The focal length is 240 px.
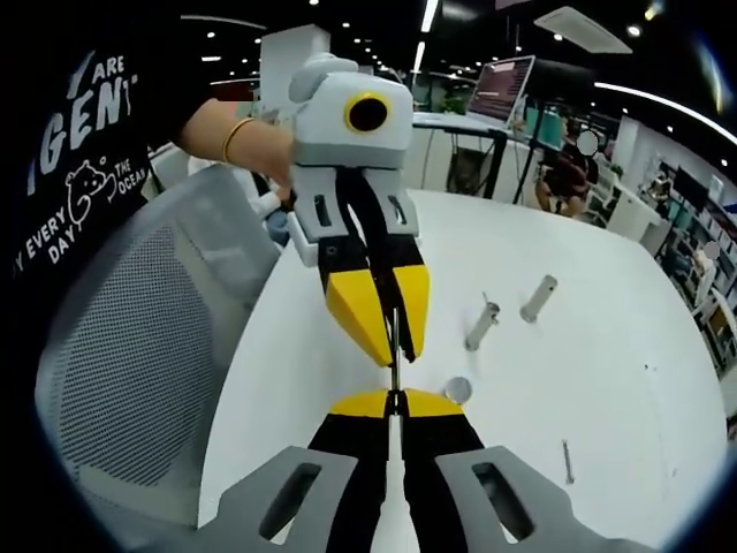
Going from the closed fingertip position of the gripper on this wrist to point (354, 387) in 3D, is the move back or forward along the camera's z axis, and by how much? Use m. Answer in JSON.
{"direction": "forward", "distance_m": 0.080}

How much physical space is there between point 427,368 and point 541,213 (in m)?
0.552

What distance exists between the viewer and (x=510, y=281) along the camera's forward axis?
32.5 cm

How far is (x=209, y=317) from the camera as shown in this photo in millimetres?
227

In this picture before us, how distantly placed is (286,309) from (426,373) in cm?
16.9

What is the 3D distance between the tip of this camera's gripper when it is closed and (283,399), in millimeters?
122

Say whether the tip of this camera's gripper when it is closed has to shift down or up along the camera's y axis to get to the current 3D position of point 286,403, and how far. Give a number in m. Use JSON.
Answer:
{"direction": "down", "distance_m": 0.047}

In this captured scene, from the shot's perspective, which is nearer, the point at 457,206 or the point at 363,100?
the point at 363,100

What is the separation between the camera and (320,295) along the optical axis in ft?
0.934

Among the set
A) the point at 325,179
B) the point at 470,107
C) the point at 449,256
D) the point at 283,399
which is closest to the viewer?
the point at 325,179

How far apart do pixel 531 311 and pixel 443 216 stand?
260mm

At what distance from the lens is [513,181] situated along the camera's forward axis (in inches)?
67.58

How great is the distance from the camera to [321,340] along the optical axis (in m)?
0.240

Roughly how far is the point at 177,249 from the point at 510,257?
46.6cm

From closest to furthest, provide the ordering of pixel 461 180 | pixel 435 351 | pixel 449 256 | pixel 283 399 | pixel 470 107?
pixel 283 399 → pixel 435 351 → pixel 449 256 → pixel 470 107 → pixel 461 180

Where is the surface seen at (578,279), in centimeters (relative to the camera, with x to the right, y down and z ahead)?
(35.5, -0.4, 34.2)

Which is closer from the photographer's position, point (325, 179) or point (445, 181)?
point (325, 179)

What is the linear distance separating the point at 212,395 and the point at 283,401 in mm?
108

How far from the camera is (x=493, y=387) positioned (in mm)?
207

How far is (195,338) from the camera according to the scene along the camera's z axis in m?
0.200

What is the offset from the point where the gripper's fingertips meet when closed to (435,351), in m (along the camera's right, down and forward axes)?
(0.049, 0.010, 0.112)

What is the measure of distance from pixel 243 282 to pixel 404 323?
0.262m

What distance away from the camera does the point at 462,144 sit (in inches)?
66.12

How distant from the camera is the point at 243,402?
17.9 cm

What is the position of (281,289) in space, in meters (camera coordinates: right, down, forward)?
(-0.127, 0.010, 0.287)

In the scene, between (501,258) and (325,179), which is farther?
(501,258)

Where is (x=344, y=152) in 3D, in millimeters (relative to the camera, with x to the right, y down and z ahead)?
(-24, -81, 137)
